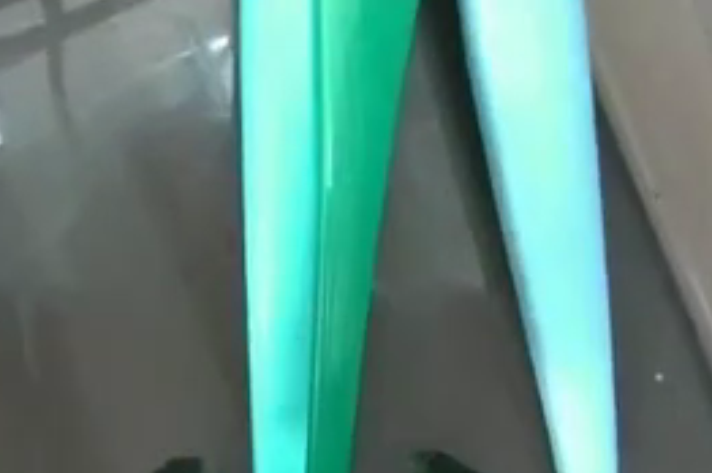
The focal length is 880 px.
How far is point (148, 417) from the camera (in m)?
0.133
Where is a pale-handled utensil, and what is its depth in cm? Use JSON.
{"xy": [542, 164], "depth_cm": 11.9}
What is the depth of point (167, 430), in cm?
13.3
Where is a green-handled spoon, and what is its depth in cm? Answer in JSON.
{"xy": [362, 167], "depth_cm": 10.5}
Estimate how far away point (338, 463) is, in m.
0.109
